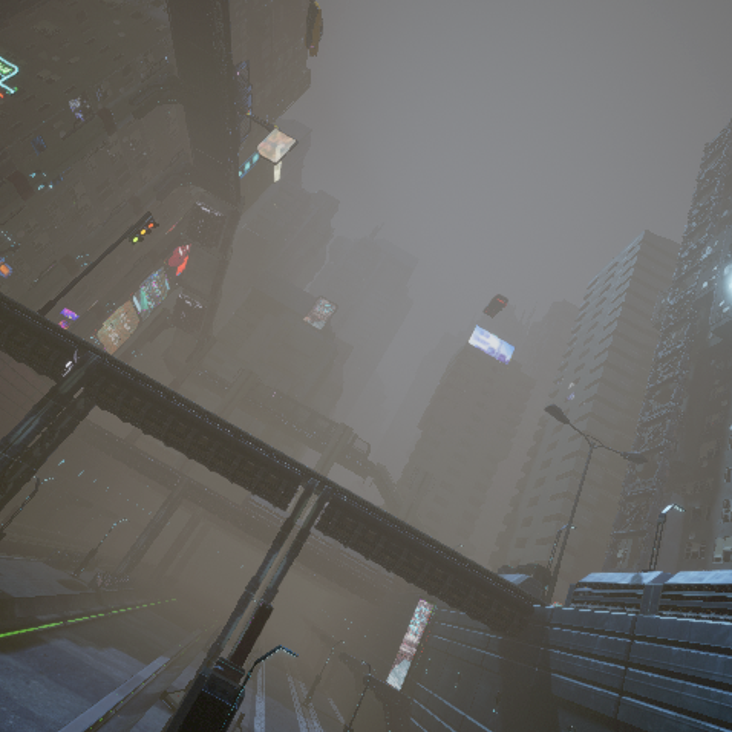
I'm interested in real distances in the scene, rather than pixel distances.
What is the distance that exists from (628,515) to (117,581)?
48914mm

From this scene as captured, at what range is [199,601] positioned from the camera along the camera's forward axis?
80.1 meters

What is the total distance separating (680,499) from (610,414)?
90.7 ft

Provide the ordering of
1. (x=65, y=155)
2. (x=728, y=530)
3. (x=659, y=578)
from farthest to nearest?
(x=65, y=155) → (x=728, y=530) → (x=659, y=578)

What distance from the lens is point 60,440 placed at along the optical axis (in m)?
27.6

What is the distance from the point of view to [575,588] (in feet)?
77.5

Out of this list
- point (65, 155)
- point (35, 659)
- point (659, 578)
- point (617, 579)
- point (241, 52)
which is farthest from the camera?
point (241, 52)

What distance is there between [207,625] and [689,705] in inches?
2350

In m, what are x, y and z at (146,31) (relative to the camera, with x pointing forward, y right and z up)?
(49.58, -21.60, 33.33)

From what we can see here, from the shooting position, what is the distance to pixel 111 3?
165ft

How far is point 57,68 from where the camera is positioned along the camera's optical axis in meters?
45.7

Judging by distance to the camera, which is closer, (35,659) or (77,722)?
(77,722)

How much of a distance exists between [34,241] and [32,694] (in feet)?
147

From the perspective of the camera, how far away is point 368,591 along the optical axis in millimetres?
56826

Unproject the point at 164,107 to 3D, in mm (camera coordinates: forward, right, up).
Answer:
(58304, -23207, 30199)

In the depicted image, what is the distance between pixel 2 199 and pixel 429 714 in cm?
4606

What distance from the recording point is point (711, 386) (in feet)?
143

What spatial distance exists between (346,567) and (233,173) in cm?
4543

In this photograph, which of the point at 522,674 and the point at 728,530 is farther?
the point at 728,530

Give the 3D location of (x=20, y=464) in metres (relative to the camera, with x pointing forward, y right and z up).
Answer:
(26.82, -17.58, -5.02)

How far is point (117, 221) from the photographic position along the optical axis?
166 feet

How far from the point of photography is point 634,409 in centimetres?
6617

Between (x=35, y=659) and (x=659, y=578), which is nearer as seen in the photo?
(x=659, y=578)
